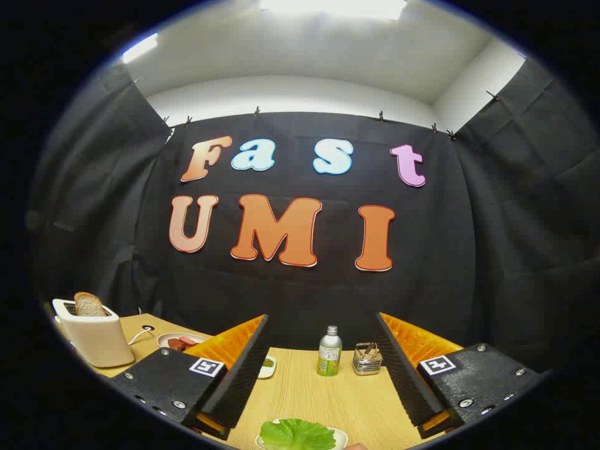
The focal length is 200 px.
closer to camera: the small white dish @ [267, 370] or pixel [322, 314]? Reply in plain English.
The nearer one is the small white dish @ [267, 370].
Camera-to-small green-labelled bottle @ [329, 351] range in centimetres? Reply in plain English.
The camera is 42 cm from the small green-labelled bottle @ [329, 351].
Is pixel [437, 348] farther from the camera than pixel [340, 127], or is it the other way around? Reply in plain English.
Pixel [340, 127], by depth.
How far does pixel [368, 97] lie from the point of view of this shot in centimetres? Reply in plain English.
Around 123 cm.
